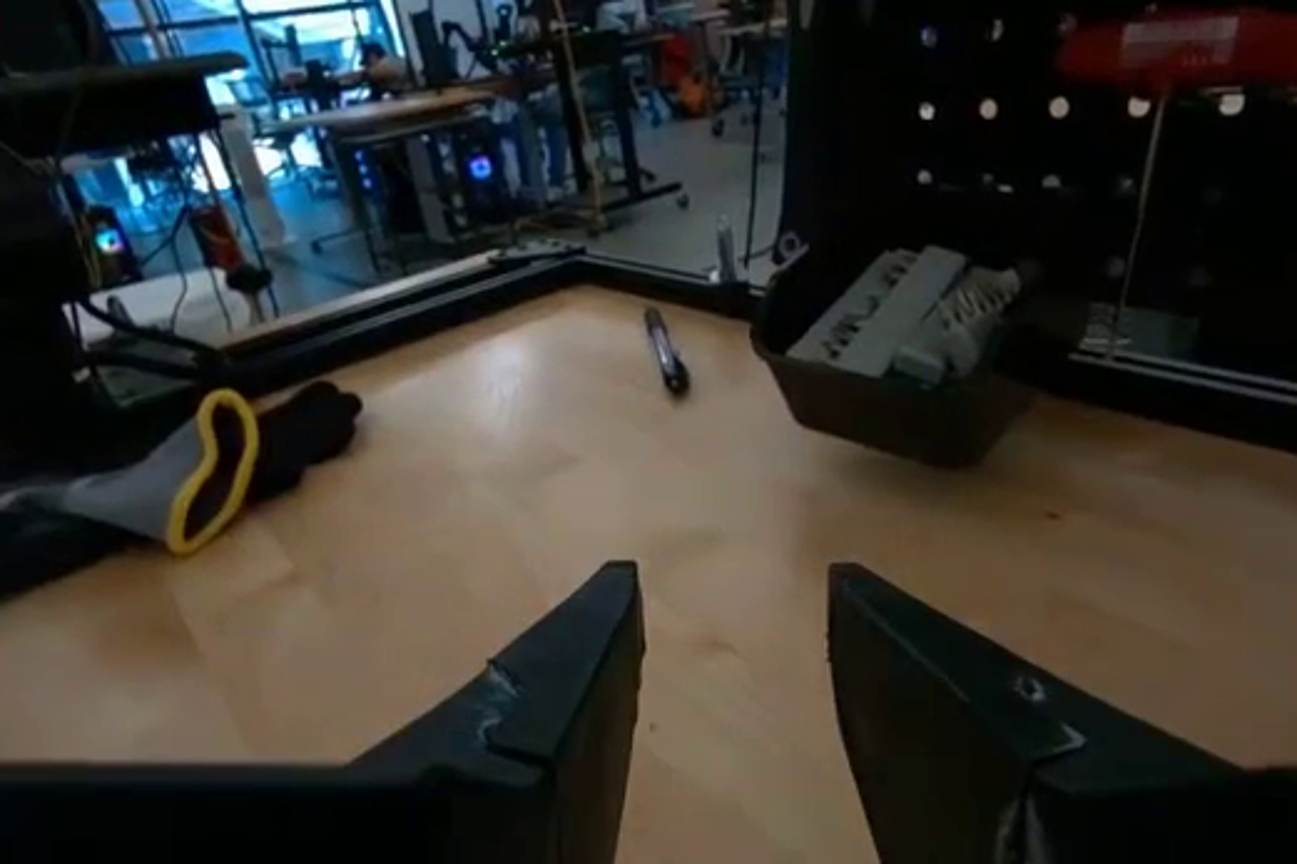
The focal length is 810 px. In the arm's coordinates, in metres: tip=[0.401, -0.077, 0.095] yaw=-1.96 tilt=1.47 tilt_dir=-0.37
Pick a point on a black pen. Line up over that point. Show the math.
Black pen: pixel (675, 374)
Going straight down, the gripper lands: below the picture
Error right in the picture: about -0.018 m
Error up in the picture: about 0.313 m
Picture right, in the arm's axes = (cos(yaw), sin(yaw)) = (cos(-1.96), sin(-1.96)) = (-0.379, -0.925)
Picture up, in the arm's axes = (-sin(yaw), cos(yaw)) = (0.925, -0.379)
Move = error right * picture right + error up * picture up = -0.018 * (-0.379, -0.925) + 0.313 * (0.925, -0.379) = (0.296, -0.102) m
New position = tip + move = (0.401, -0.077) + (0.296, -0.102) = (0.697, -0.179) m
Length of the move = sqrt(0.296^2 + (-0.102)^2) = 0.313 m
Lined up already (within 0.02 m)? 0.313 >= 0.02, so no
